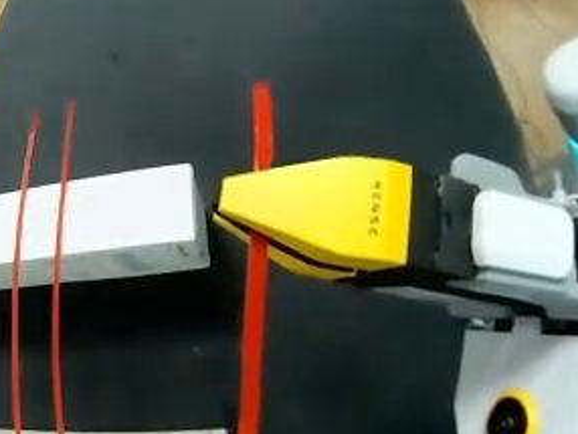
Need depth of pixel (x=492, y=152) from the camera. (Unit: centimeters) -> 47.5 cm
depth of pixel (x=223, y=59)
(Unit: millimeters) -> 484 mm
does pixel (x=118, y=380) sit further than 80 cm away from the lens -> no
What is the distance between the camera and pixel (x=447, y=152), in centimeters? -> 46.9 cm
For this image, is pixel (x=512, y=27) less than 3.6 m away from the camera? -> yes
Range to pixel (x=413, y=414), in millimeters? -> 379 mm
